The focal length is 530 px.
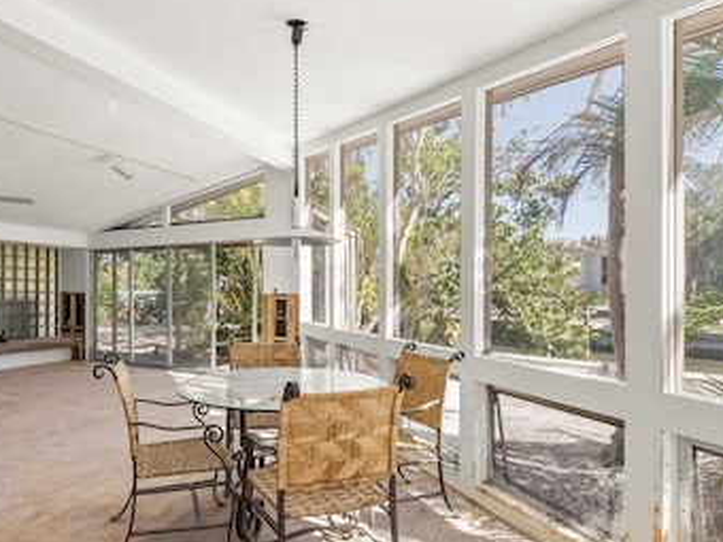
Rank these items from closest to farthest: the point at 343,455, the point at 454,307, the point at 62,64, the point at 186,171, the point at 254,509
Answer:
the point at 343,455 → the point at 254,509 → the point at 62,64 → the point at 454,307 → the point at 186,171

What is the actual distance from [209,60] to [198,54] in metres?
0.12

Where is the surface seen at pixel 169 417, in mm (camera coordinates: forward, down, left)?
(4772, 1376, 1835)

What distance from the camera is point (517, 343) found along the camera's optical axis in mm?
3337

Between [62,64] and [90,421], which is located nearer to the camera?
[62,64]

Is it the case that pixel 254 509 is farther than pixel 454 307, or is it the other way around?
pixel 454 307

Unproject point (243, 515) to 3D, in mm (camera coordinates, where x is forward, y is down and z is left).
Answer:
(2506, 1174, 587)

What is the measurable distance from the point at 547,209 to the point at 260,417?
2297mm

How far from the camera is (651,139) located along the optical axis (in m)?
2.58

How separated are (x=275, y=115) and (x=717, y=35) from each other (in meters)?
3.16

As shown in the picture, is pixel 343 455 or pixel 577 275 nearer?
pixel 343 455

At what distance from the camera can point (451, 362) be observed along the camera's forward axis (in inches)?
131

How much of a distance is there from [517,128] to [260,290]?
168 inches

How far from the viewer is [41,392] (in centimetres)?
576

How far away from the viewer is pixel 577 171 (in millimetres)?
3105

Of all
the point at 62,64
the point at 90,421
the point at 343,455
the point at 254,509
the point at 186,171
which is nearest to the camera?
the point at 343,455

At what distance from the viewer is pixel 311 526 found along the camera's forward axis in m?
2.81

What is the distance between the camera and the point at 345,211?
16.8ft

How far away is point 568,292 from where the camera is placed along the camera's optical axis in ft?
10.2

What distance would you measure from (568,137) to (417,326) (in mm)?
1680

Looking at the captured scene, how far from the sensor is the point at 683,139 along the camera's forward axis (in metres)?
2.57

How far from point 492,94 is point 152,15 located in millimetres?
2105

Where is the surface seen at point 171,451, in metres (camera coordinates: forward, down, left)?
(2.57, 0.91, 0.98)
